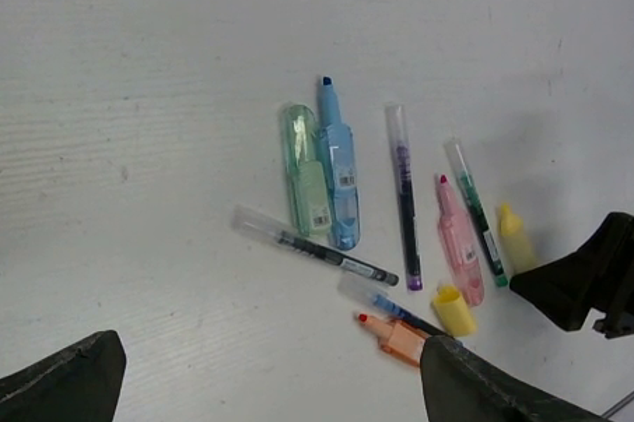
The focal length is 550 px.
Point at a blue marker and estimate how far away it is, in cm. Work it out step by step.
Position in the image: (337, 154)
Edges: (328, 77), (348, 249)
Apparent span = sqrt((348 - 328)^2 + (249 - 77)^2) = 173 px
Actual span ≈ 11.7 cm
Distance from the camera = focal length * actual span / apparent span = 550 * 11.7 / 173 = 37.2 cm
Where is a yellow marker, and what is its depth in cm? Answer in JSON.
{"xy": [515, 239], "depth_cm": 49.8}
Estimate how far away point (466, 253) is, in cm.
45.0
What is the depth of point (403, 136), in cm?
41.0
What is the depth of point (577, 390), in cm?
59.5
